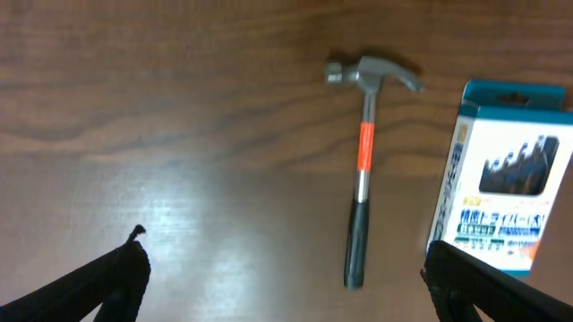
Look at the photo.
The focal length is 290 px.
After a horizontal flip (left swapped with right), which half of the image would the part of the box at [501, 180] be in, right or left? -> left
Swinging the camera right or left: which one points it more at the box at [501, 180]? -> right
